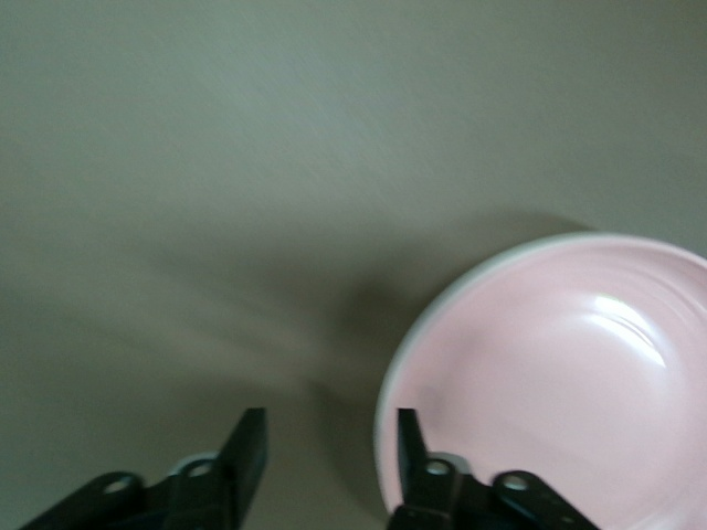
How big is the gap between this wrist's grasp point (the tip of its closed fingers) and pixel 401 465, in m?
0.039

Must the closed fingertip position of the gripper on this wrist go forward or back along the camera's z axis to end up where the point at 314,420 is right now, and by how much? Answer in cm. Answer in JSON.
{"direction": "forward", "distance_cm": 6.4}

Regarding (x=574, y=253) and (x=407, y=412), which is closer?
(x=407, y=412)

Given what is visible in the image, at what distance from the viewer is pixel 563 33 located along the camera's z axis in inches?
7.79

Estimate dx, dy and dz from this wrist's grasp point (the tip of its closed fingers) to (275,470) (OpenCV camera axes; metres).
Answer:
(-0.034, 0.048, 0.069)

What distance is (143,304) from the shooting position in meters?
0.212

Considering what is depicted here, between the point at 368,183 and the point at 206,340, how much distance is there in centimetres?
11.4

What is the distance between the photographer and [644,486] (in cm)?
23.2

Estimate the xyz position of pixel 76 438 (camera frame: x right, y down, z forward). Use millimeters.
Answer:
(-148, 90, 224)

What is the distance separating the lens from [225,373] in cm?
22.2

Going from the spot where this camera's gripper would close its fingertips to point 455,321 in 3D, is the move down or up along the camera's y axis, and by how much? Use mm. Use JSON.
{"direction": "up", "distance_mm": 37}

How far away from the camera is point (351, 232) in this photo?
0.691 ft

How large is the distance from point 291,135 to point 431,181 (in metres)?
0.070

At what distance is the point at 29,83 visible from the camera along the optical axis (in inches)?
7.50

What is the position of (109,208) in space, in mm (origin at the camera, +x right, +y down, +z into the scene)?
(-118, -29, 203)

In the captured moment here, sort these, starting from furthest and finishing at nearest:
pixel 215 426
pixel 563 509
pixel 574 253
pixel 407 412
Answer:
1. pixel 215 426
2. pixel 574 253
3. pixel 407 412
4. pixel 563 509

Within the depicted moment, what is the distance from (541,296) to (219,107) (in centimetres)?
17.8

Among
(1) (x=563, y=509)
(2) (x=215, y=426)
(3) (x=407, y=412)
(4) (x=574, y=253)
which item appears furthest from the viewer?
(2) (x=215, y=426)

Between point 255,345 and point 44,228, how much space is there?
11.5cm

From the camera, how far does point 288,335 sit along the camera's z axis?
0.719 ft

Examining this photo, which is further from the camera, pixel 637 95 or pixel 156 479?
pixel 156 479

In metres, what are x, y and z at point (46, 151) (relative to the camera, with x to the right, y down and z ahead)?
(-0.144, -0.055, 0.196)

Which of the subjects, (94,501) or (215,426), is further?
(215,426)

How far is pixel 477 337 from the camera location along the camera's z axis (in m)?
0.213

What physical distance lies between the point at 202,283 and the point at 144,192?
51 mm

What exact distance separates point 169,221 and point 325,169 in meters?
0.079

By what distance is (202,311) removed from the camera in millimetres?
215
